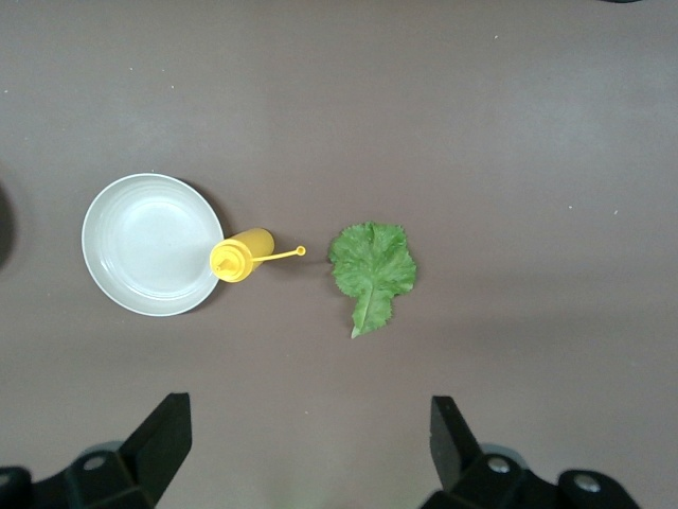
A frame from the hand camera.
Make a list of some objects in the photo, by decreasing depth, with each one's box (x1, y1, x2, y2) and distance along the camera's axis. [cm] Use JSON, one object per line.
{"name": "white plate", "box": [82, 174, 224, 316], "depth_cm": 58.0}
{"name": "green lettuce leaf", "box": [328, 222, 416, 337], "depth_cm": 57.1}
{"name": "yellow squeeze bottle", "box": [210, 228, 306, 283], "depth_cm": 43.1}

